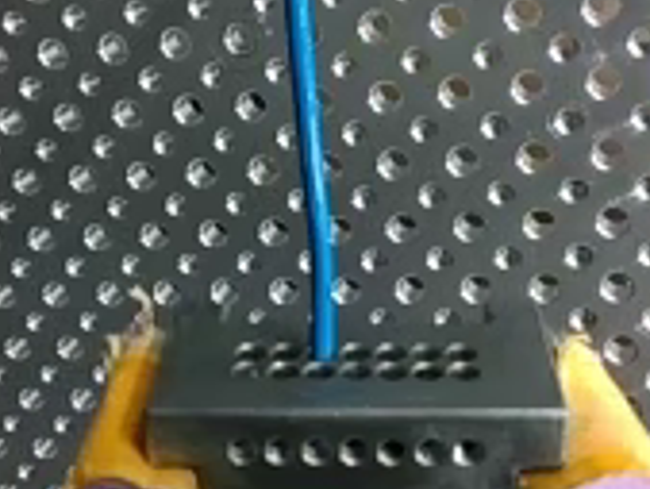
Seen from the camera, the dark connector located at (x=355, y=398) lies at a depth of 115 mm.
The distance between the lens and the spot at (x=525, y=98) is 313 mm.
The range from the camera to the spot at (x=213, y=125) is 340 mm.
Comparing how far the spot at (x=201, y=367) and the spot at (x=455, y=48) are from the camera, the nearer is the spot at (x=201, y=367).
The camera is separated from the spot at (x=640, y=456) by 115 mm.
